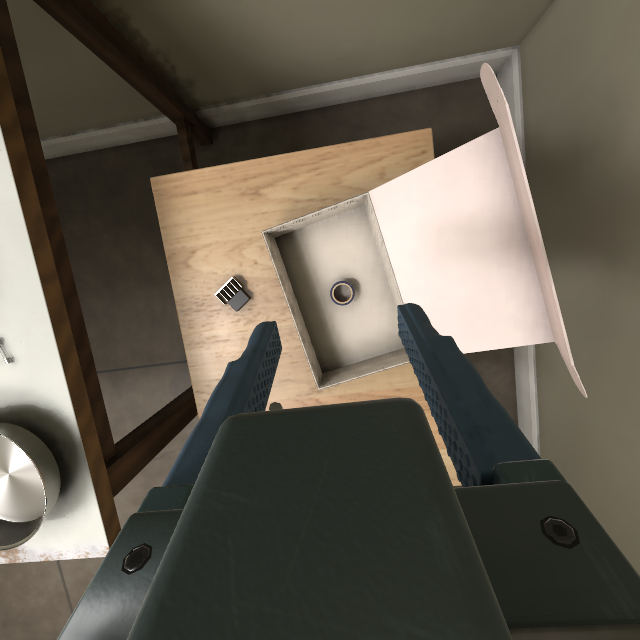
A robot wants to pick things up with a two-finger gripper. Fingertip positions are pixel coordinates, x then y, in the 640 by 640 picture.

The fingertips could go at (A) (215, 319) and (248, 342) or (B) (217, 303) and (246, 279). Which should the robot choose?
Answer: B

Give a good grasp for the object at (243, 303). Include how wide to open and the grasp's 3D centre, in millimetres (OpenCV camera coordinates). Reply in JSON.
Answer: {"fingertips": [[221, 308], [249, 280]], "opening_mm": 63, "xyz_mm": [-131, -39, 507]}

